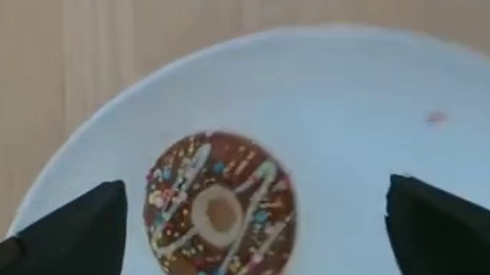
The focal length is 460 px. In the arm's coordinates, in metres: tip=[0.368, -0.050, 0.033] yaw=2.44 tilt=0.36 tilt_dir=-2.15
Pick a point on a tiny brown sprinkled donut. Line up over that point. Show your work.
Tiny brown sprinkled donut: at (221, 214)
Where the gripper would land: (250, 181)
Gap right in the picture ≈ -0.008 m
Gap up in the picture ≈ -0.009 m
Picture right, in the arm's axes = (cos(yaw), sin(yaw)) = (cos(2.44), sin(2.44)) = (-0.764, 0.645)
Picture up, in the arm's axes = (-sin(yaw), cos(yaw)) = (-0.645, -0.764)
Move = gap right · picture right + gap up · picture up = -0.008 · (-0.764, 0.645) + (-0.009) · (-0.645, -0.764) = (0.012, 0.002) m
New position = tip + move = (0.368, -0.050) + (0.012, 0.002) = (0.380, -0.048) m
Distance to move = √(0.012² + 0.002²) = 0.012 m
Lined up to begin with (within 0.02 m)? 0.012 < 0.02, so yes
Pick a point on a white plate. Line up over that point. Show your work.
White plate: at (420, 133)
Where the gripper would land: (250, 181)
Gap right in the picture ≈ 0.054 m
Gap up in the picture ≈ 0.012 m
Picture right, in the arm's axes = (cos(yaw), sin(yaw)) = (cos(2.44), sin(2.44)) = (-0.764, 0.645)
Picture up, in the arm's axes = (-sin(yaw), cos(yaw)) = (-0.645, -0.764)
Move = gap right · picture right + gap up · picture up = 0.054 · (-0.764, 0.645) + 0.012 · (-0.645, -0.764) = (-0.049, 0.026) m
New position = tip + move = (0.368, -0.050) + (-0.049, 0.026) = (0.319, -0.024) m
Distance to move = √((-0.049)² + 0.026²) = 0.055 m
Lined up to begin with (within 0.02 m)? 0.055 ≥ 0.02, so no
